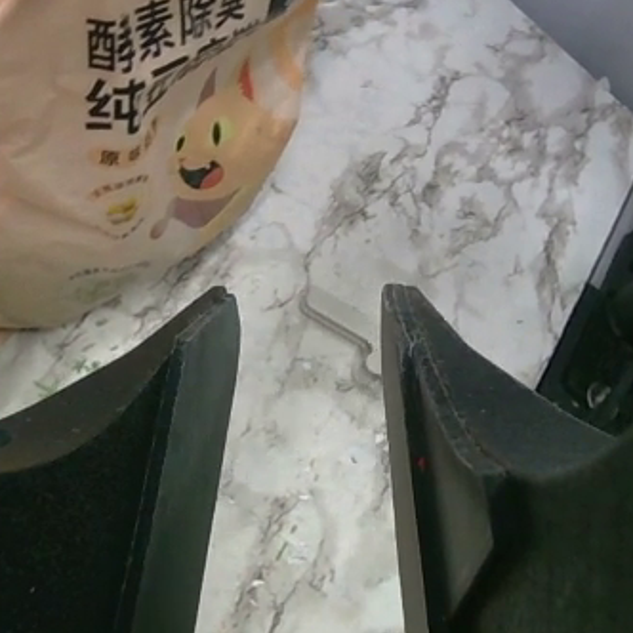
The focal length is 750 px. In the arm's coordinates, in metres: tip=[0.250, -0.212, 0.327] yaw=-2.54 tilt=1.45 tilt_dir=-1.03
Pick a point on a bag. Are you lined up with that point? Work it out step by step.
Bag: pixel (136, 107)
Going straight down, the gripper lands at: (69, 536)
Error right in the image ~ -0.025 m, after correcting for the viewing angle (in raw pixels, the point is right of the landing spot)
Error up in the image ~ 0.136 m
Image right, in the arm's axes = (cos(yaw), sin(yaw)) = (cos(-2.54), sin(-2.54)) = (-0.824, -0.566)
Image up, in the arm's axes = (-sin(yaw), cos(yaw)) = (0.566, -0.824)
Move = error right * image right + error up * image up = -0.025 * (-0.824, -0.566) + 0.136 * (0.566, -0.824) = (0.098, -0.098) m
New position = tip + move = (0.250, -0.212) + (0.098, -0.098) = (0.348, -0.310) m
Length of the move = sqrt(0.098**2 + (-0.098)**2) = 0.139 m
Lined up (within 0.02 m)? 0.139 >= 0.02, so no
